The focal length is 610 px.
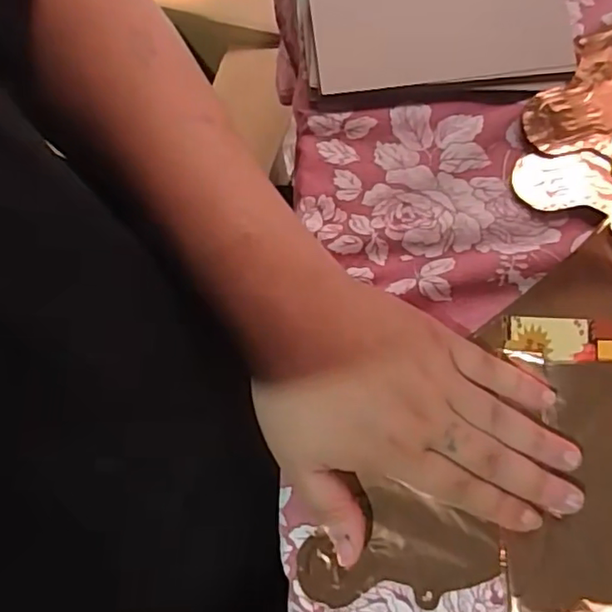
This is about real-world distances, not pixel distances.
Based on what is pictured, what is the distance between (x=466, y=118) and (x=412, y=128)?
0.118 ft

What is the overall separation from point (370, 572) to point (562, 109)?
306mm

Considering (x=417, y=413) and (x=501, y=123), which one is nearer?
(x=417, y=413)

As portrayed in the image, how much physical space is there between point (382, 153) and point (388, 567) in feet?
0.82

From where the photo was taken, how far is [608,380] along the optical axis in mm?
348

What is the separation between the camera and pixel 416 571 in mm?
337

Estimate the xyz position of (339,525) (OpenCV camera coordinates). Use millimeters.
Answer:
(19, 118, 328)

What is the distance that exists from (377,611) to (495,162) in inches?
10.92

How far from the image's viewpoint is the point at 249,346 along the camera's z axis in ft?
1.04

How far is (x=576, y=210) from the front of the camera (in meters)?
0.37

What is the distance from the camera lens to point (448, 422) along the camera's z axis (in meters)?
0.33

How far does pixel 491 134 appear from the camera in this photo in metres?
0.39

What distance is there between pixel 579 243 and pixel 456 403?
128 millimetres

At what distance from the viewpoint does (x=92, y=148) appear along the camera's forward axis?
1.020 feet

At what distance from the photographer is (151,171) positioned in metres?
0.31

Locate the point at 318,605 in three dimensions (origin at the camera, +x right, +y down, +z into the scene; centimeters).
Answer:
(0.8, 16.3, 33.4)

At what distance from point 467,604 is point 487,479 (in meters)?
0.07

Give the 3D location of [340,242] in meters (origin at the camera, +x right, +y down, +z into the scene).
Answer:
(0.023, -0.040, 0.376)

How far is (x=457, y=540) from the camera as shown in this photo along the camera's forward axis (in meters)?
0.34

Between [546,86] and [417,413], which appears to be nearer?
[417,413]
